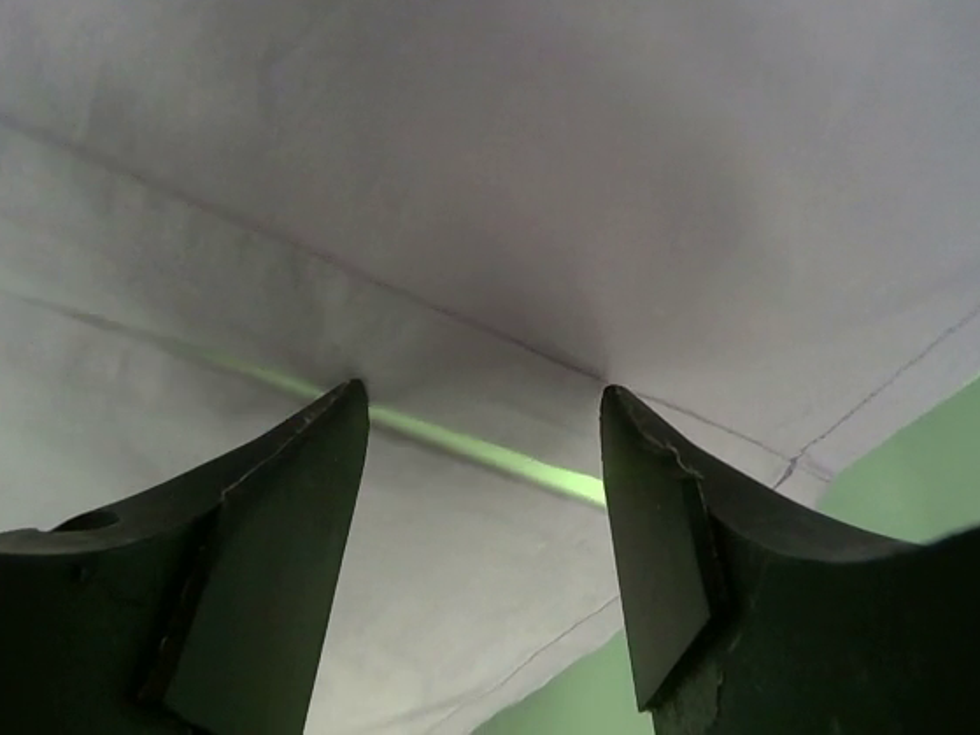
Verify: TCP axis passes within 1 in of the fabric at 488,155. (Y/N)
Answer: N.
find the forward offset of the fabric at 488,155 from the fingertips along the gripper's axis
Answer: Around 1.5 cm.
